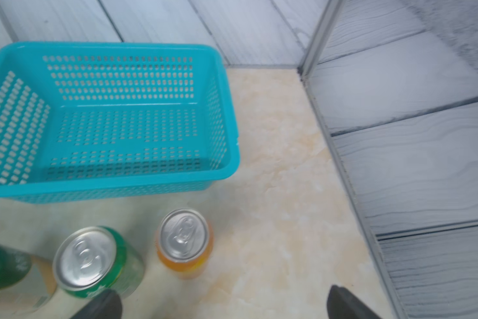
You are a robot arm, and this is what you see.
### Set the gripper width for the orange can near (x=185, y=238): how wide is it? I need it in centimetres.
5.9cm

